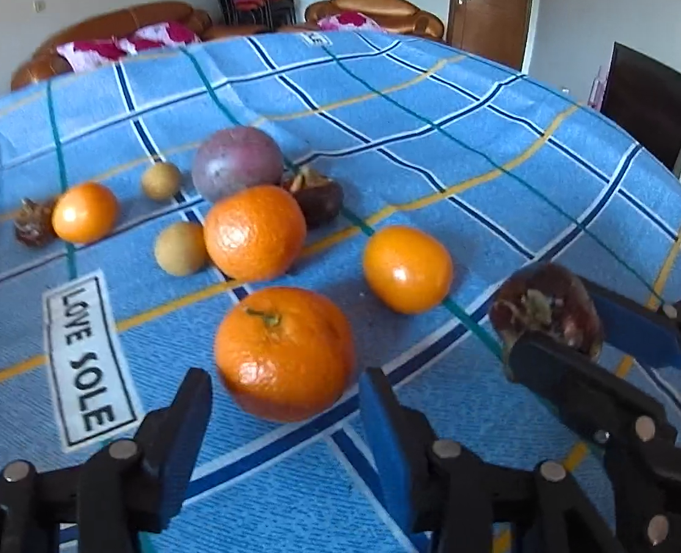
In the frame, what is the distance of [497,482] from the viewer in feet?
0.228

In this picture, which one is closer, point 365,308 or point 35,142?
point 365,308

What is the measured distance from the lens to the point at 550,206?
0.251m

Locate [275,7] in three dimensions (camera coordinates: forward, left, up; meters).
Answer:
(3.049, 0.546, 2.764)

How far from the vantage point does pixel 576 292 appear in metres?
0.096

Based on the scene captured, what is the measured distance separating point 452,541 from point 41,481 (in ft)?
0.278

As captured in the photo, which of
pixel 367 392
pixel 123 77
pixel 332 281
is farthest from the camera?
pixel 123 77

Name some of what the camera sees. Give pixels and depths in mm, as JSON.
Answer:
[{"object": "dark fruit", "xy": [548, 308], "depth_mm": 96}, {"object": "blue checked cloth", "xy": [476, 160], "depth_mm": 285}, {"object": "purple round fruit", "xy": [237, 163], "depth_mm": 182}, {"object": "stemmed orange", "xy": [285, 350], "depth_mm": 108}, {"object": "dark mangosteen", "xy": [315, 198], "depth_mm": 197}]

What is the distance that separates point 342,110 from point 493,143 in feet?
0.473

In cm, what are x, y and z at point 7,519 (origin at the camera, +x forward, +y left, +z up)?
(3.6, 5.9, -4.6)

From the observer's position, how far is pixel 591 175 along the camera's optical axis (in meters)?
0.269

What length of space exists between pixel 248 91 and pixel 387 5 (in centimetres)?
358.7

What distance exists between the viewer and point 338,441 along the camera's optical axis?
4.81 inches

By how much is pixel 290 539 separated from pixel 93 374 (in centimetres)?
10.2

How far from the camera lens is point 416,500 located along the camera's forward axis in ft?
0.216

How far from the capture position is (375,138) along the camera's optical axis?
296mm

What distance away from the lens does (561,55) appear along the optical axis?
103.27 inches

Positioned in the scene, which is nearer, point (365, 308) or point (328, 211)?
point (365, 308)
